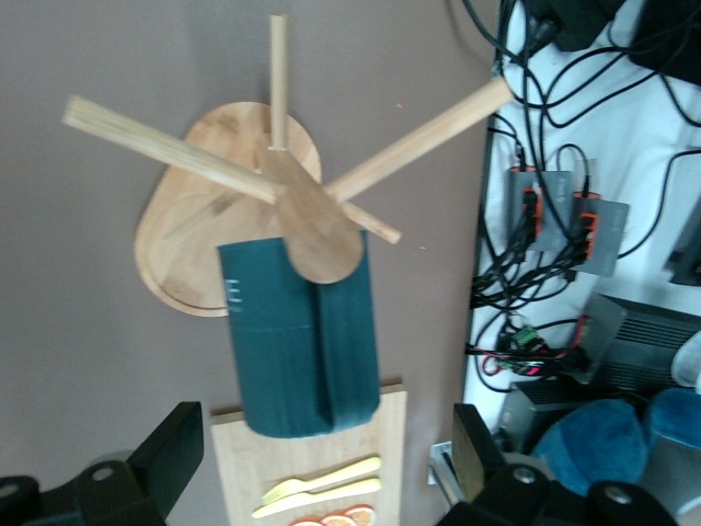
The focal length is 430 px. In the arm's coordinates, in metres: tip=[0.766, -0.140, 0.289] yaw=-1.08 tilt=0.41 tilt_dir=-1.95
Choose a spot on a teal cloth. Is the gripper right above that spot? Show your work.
Teal cloth: at (298, 334)
Spot straight below the gripper: (315, 390)
Offset right in the image ≈ -0.004 m
Offset up in the image ≈ 0.022 m
Image right, in the arm's axes = (cos(yaw), sin(yaw)) = (cos(-1.08), sin(-1.08)) = (0.471, -0.882)
Image up, in the arm's axes = (-sin(yaw), cos(yaw)) = (0.882, 0.471)
Move = offset right · image right + offset up · image up = -0.004 · (0.471, -0.882) + 0.022 · (0.882, 0.471) = (0.018, 0.014) m
Goal = tip + move = (0.766, -0.140) + (0.018, 0.014) = (0.784, -0.126) m
Distance to move = √(0.018² + 0.014²) = 0.023 m
Lined up (within 0.02 m)? 0.023 ≥ 0.02, so no
